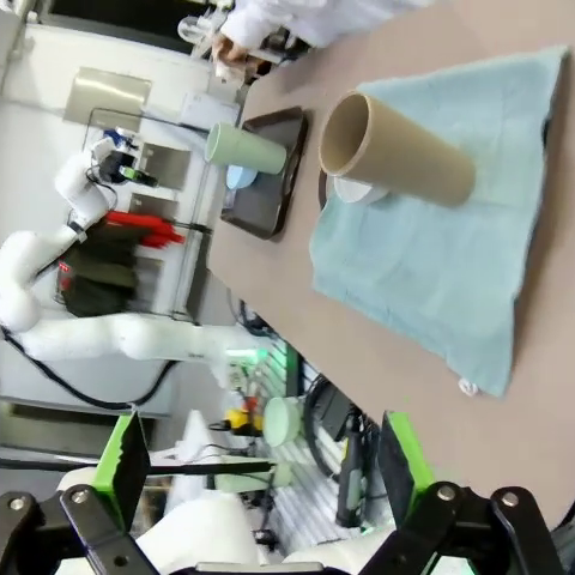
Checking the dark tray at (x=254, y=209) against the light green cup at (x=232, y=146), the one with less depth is the light green cup.
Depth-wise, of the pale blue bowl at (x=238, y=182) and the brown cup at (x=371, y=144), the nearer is the brown cup.
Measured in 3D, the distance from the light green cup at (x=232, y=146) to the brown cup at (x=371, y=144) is 52.0 cm.
